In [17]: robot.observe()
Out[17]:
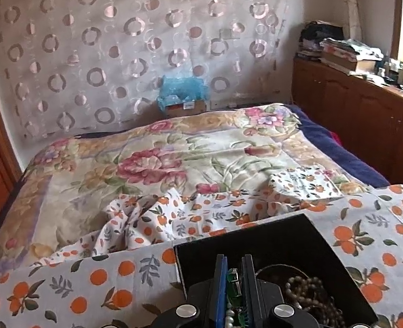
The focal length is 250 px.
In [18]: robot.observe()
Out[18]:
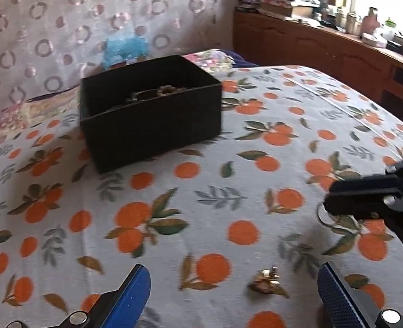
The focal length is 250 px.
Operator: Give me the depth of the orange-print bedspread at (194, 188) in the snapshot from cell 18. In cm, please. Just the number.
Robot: 19.6
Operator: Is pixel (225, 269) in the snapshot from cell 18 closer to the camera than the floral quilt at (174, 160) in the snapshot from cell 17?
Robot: Yes
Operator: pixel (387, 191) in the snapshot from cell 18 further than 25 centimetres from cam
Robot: No
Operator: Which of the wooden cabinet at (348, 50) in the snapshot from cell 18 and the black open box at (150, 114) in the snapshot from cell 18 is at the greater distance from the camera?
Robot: wooden cabinet
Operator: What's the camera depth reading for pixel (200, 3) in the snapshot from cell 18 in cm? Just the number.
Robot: 179.4
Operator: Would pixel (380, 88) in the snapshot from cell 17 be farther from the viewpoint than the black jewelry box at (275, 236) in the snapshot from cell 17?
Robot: Yes
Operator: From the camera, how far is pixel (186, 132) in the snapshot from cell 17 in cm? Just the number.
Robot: 119.9
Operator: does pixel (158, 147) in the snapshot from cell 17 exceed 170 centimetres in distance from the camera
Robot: No
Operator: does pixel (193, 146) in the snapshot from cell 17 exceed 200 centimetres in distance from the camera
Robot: No
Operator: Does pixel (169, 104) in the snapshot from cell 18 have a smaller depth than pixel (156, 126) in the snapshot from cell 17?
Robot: Yes
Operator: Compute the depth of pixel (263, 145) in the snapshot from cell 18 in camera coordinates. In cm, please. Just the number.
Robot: 23.6
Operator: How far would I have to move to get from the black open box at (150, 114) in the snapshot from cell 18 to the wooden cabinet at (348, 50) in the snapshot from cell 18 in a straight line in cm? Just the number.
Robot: 139.8
